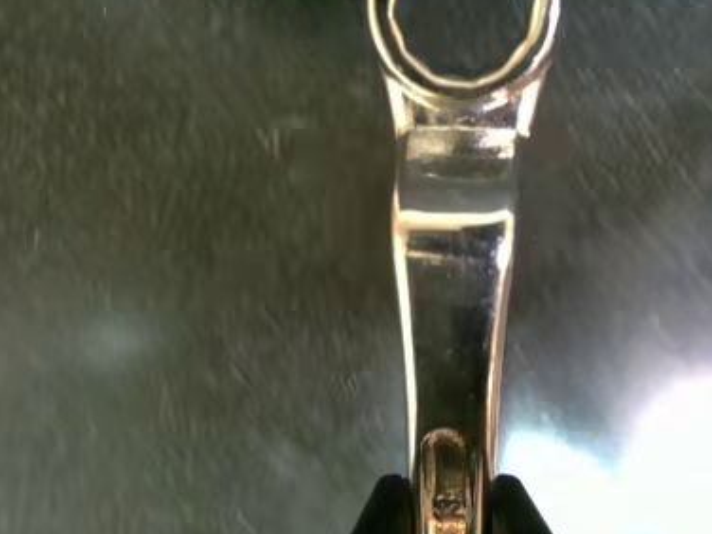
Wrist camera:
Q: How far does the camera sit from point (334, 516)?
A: About 23cm.
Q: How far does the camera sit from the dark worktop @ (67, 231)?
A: About 26cm.
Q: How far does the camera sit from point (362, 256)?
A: About 23cm.
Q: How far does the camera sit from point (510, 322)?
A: About 21cm.
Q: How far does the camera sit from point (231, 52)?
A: About 24cm.
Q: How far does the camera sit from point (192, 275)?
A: About 25cm.
